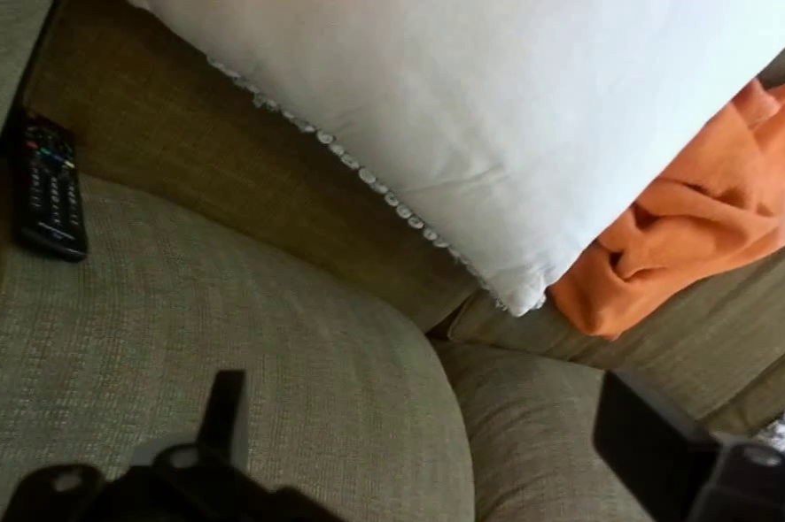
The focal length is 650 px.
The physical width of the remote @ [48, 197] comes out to 49 millimetres.
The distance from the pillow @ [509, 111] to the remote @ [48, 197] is 345 millimetres.
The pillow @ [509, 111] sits 484 millimetres from the camera.
